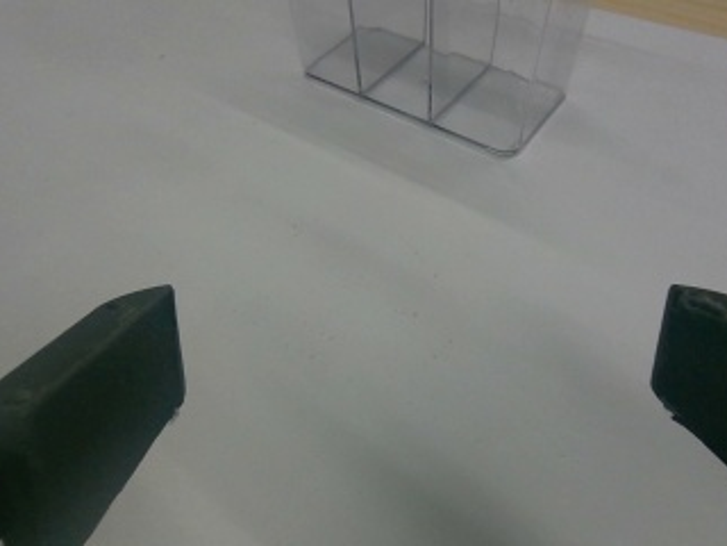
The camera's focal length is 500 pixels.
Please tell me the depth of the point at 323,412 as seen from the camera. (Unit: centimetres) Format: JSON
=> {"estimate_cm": 16.0}
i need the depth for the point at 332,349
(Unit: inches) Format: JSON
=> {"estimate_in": 6.8}
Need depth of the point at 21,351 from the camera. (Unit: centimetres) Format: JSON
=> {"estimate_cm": 18.4}
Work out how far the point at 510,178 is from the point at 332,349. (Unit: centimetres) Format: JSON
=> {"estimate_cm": 10.6}
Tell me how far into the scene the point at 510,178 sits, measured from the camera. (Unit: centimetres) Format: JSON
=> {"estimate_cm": 21.1}
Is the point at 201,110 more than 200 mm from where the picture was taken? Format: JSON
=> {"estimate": true}
